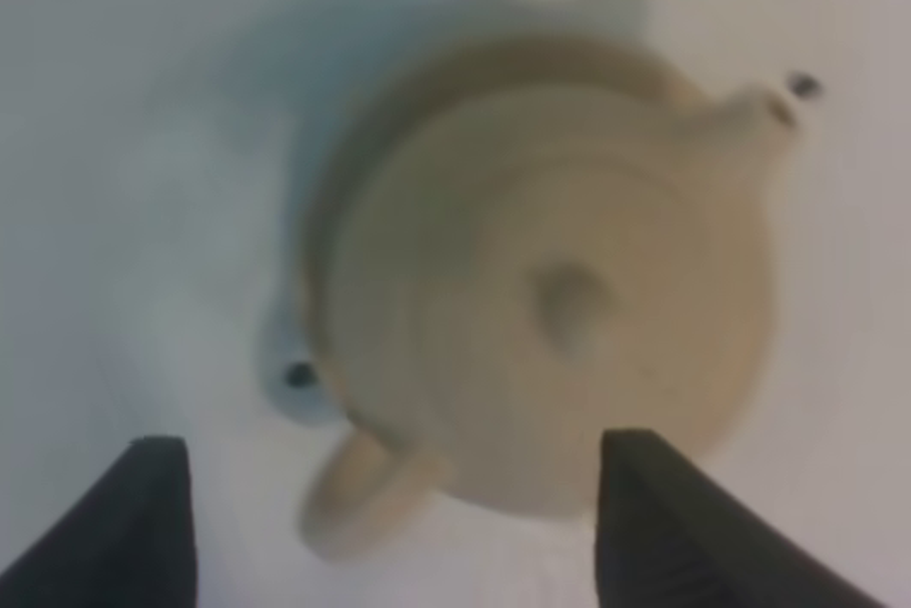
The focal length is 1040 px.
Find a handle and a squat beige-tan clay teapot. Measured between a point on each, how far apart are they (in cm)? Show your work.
Handle: pixel (369, 488), depth ≈ 21.5 cm
Squat beige-tan clay teapot: pixel (536, 269), depth ≈ 19.7 cm
Difference in the image plane ≈ 5.6 cm
Depth difference = 21.5 − 19.7 = 1.8 cm
Straight-line distance = √(difference in the image plane² + depth difference²) = √(5.6² + 1.8²) = 5.9 cm
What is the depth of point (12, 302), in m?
0.255
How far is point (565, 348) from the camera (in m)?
0.196
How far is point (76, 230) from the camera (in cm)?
25.3
